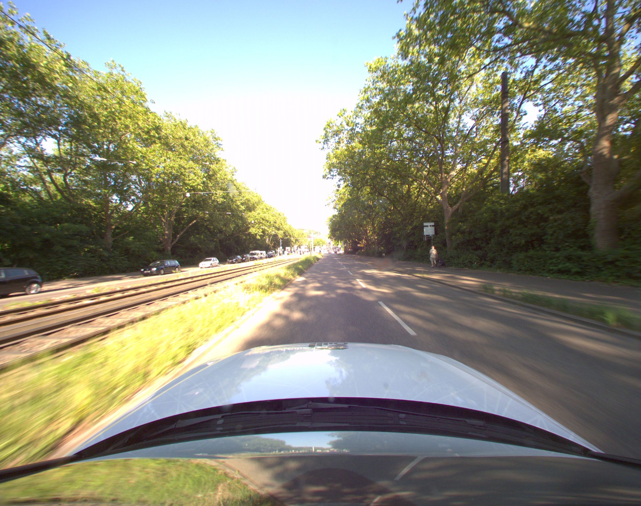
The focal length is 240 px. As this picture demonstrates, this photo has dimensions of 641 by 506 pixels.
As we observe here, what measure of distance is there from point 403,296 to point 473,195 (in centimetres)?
1752

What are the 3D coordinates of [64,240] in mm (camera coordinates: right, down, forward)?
(-21596, -884, 19892)

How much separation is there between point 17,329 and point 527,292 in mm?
11750

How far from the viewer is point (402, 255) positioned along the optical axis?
98.3 feet

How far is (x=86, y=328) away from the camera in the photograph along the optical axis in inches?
204

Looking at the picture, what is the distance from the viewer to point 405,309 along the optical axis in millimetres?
6131

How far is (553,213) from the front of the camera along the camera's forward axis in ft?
38.3

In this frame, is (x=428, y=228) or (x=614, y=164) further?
(x=428, y=228)

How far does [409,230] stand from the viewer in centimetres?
2732

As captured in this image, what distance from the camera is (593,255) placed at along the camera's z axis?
8.63 meters

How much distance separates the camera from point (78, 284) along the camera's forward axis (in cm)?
1714

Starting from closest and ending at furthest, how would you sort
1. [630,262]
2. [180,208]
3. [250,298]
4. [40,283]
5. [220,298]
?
[220,298], [250,298], [630,262], [40,283], [180,208]

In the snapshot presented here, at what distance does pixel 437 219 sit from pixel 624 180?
51.5 ft

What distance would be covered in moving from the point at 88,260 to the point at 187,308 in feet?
85.4

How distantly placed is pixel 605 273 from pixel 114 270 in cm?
3513

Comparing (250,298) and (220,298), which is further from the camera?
(250,298)

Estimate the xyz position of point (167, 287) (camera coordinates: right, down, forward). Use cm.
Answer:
(-721, 163, 1099)

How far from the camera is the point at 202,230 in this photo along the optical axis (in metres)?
43.4

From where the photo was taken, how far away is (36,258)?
60.7 ft

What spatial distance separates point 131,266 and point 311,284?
26.1m

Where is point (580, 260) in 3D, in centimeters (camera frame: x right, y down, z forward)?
(989, 34, 927)

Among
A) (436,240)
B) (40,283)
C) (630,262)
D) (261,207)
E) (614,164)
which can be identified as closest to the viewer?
(630,262)

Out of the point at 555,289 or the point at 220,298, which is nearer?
the point at 220,298
